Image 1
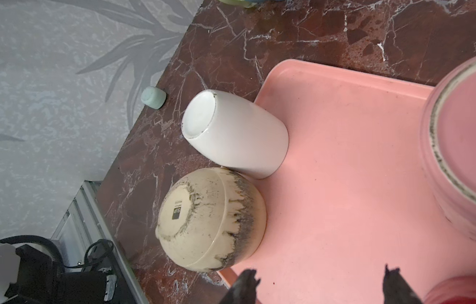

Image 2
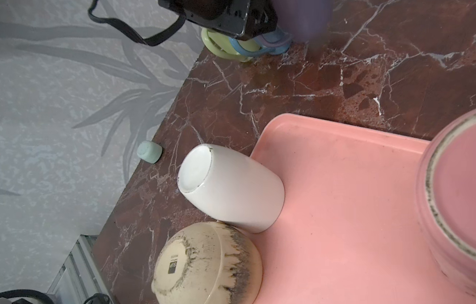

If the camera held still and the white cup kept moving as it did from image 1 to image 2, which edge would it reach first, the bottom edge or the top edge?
the bottom edge
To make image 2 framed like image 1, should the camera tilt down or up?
down
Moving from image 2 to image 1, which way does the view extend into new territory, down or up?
down
